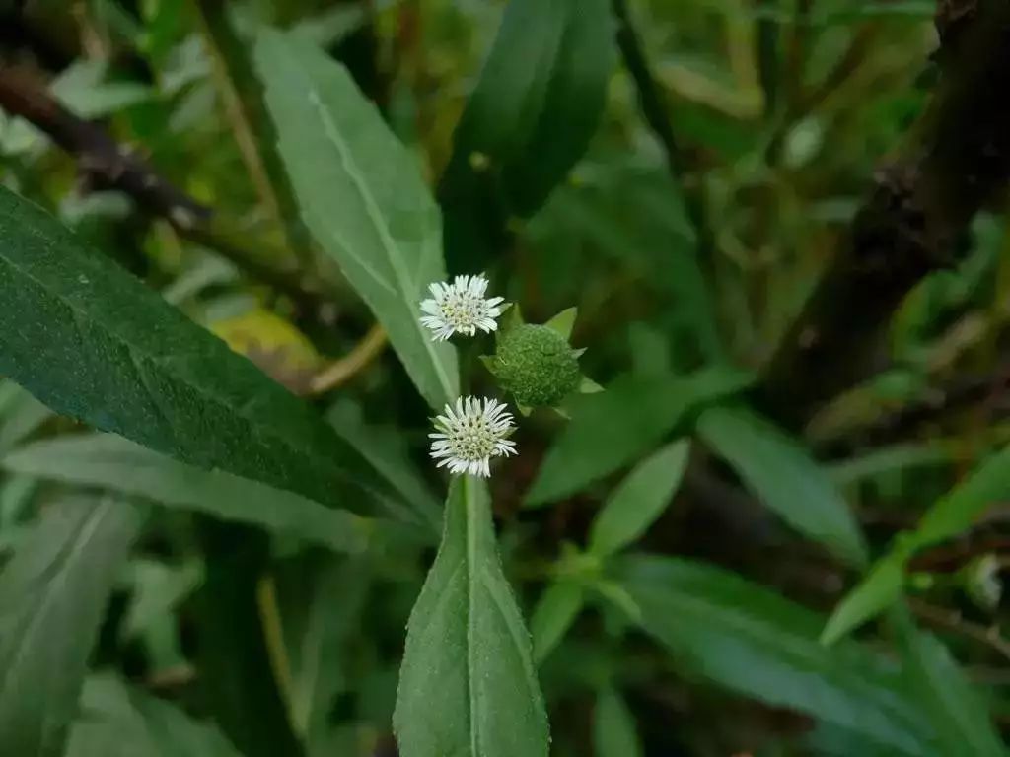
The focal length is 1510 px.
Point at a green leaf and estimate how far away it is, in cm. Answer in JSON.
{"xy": [362, 200], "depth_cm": 16.0}
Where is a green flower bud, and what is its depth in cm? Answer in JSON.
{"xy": [536, 366], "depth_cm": 14.0}
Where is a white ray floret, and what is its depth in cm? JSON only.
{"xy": [472, 435], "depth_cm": 14.6}
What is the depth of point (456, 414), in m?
0.146
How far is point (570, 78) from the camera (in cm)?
17.3
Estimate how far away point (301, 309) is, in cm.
21.8
